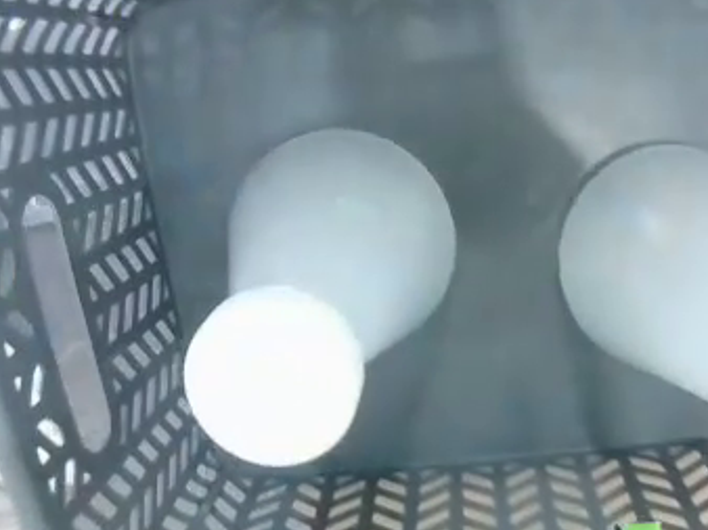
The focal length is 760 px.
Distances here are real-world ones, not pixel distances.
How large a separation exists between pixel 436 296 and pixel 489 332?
3.1 cm

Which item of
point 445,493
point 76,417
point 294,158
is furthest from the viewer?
point 445,493

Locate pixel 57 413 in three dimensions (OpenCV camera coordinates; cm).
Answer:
(-9.1, 4.4, 21.7)

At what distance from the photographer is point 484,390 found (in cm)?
30.2

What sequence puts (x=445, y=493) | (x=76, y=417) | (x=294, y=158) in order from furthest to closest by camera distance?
(x=445, y=493)
(x=294, y=158)
(x=76, y=417)

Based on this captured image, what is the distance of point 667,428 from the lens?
29.6cm

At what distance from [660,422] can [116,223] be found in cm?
23.0

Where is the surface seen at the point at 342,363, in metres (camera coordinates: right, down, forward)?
(-0.002, 0.021, 0.158)

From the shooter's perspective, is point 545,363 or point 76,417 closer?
point 76,417

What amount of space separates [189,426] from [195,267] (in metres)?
0.066

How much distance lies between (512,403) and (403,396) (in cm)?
4.5

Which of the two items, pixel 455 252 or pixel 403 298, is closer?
pixel 403 298

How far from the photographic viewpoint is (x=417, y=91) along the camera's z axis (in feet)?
0.904

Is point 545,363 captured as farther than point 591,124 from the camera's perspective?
Yes

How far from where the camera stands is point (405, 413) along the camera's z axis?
1.013 ft

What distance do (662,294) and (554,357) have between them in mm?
89

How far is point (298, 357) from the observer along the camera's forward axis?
0.513 feet

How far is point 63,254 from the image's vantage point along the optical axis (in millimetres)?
232

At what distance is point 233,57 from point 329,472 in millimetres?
176

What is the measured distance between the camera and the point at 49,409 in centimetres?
21.3

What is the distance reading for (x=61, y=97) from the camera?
0.238 metres

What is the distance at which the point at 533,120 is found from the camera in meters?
0.272

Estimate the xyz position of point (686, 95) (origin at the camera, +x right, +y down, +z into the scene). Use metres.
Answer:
(0.123, -0.065, 0.262)
